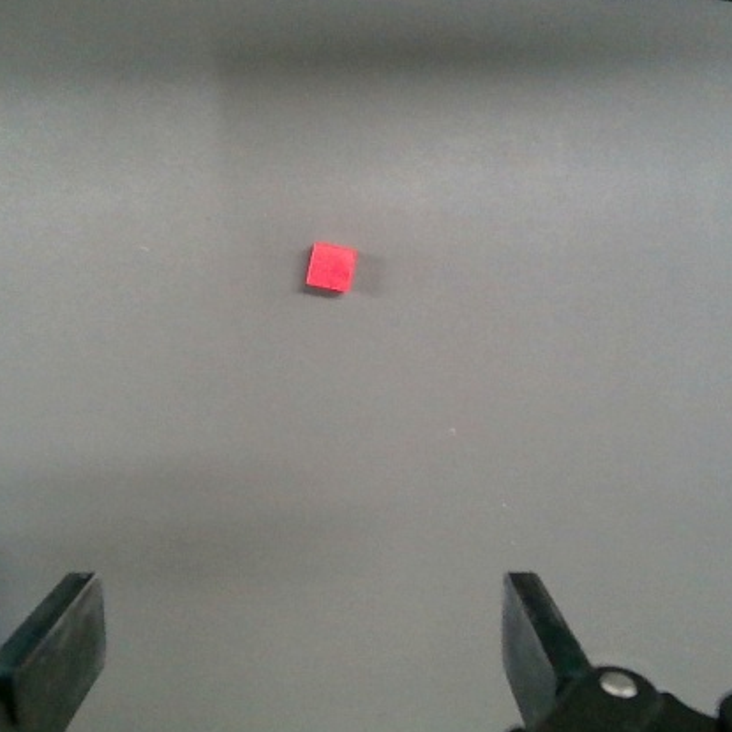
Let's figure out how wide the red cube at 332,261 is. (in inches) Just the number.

1.5

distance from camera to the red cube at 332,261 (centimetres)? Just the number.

58.3

